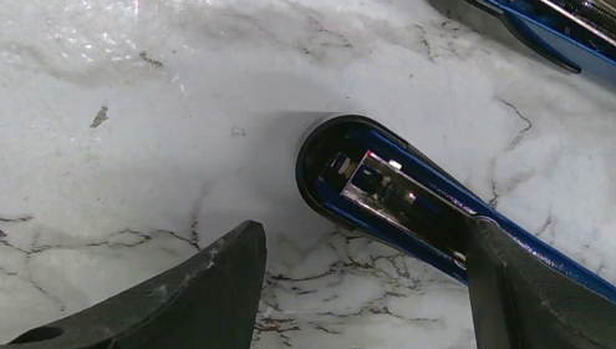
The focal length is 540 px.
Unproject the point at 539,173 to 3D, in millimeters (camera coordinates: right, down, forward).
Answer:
(79, 0, 174)

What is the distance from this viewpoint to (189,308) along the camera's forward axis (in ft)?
0.31

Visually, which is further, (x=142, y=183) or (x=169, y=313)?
(x=142, y=183)

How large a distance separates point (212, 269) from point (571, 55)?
0.382ft

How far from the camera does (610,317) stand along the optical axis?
7.5 cm

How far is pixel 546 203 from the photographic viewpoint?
17.7 cm

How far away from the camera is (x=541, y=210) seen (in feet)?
0.58

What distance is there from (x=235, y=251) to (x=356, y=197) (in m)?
0.03

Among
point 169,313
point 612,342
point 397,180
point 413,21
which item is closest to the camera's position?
point 612,342

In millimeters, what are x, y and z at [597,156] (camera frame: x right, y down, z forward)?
(102, -6, 177)

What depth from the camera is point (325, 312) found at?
17.1cm

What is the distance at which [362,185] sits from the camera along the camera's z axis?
13.4cm

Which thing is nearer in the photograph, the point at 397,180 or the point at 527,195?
the point at 397,180

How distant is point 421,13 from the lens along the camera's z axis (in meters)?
0.16

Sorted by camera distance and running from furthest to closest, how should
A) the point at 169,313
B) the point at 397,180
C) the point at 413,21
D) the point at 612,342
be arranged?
the point at 413,21
the point at 397,180
the point at 169,313
the point at 612,342

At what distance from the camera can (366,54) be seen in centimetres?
15.6

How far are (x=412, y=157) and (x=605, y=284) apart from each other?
3.49 inches

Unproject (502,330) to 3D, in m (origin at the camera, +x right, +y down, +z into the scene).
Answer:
(0.038, 0.030, 0.101)

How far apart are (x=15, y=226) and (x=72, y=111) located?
33 mm

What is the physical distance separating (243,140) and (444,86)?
0.205 feet

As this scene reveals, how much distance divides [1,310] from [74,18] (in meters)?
0.08

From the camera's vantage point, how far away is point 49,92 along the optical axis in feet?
0.48
